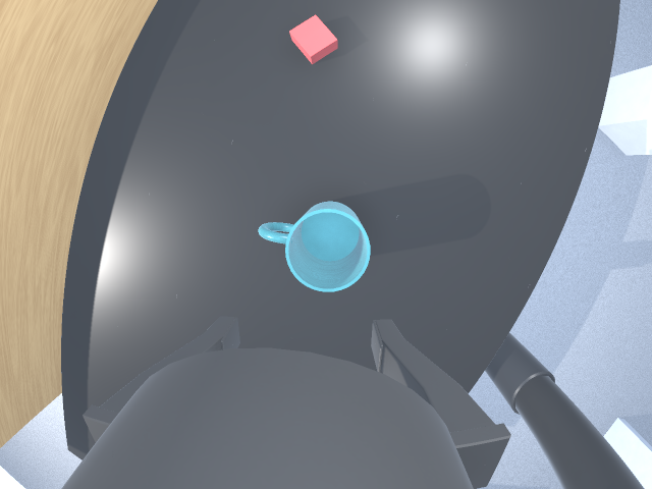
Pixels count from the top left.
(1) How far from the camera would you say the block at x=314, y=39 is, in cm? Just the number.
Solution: 32.7
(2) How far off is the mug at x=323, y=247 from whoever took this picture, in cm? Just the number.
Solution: 39.9
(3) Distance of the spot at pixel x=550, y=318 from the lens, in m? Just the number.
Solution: 1.200
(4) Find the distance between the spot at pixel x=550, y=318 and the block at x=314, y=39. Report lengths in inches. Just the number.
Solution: 57.9
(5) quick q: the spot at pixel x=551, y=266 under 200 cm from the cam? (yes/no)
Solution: yes
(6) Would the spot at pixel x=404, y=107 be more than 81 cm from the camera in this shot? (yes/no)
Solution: no
